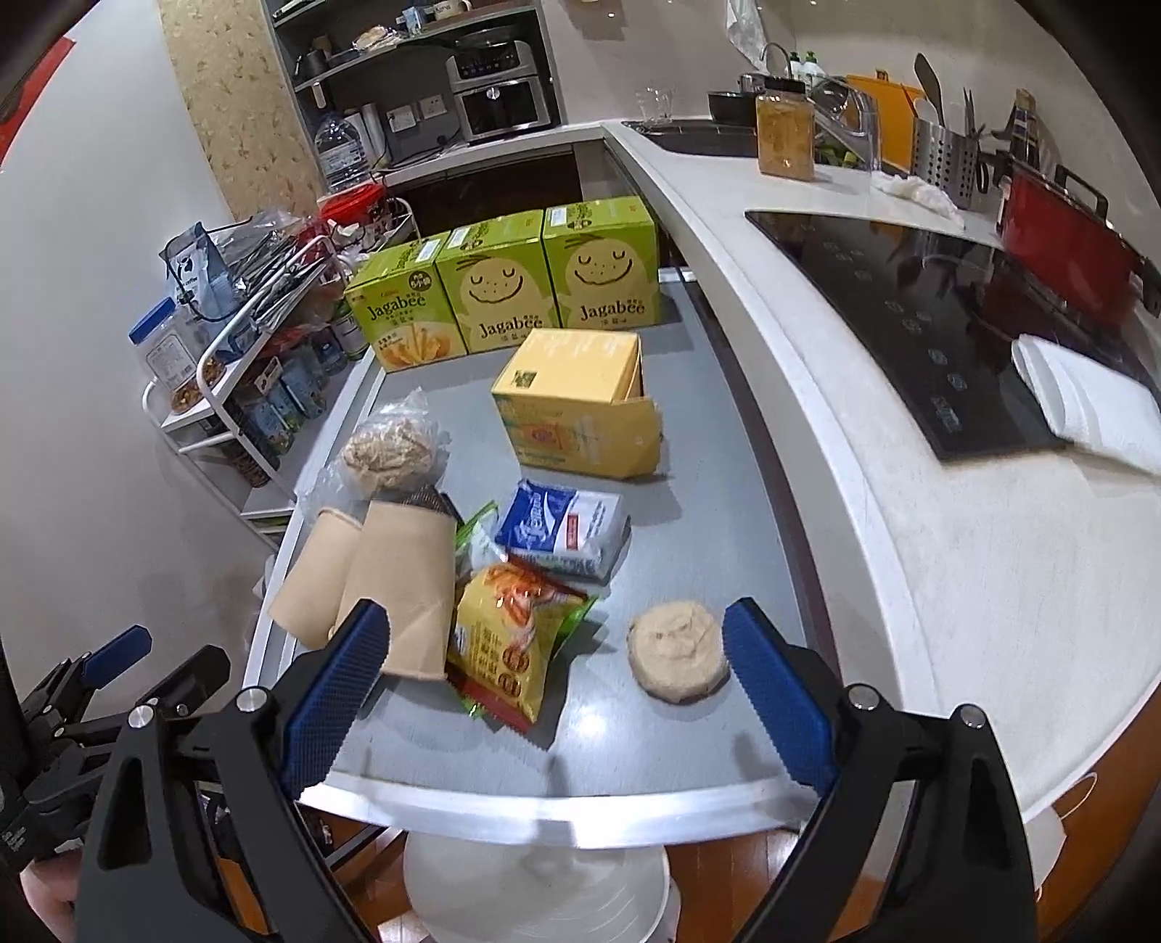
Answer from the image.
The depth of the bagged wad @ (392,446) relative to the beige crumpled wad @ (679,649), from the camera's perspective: farther.
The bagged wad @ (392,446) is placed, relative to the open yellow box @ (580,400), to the left in this shot.
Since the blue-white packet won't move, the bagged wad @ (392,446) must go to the right in the image to meet it.
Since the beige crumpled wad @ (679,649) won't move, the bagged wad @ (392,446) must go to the right in the image to meet it.
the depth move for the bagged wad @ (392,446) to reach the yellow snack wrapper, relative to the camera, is closer
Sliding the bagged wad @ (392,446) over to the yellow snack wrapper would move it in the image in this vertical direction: down.
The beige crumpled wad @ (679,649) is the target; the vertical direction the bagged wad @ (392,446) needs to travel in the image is down.
